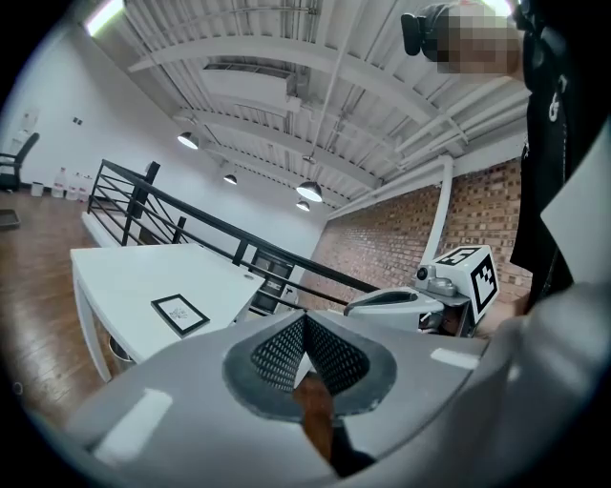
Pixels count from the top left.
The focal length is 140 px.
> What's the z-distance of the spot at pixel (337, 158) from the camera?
2.80 meters.
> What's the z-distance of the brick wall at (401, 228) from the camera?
1.64 meters.
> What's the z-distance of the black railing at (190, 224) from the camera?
3.47 meters.
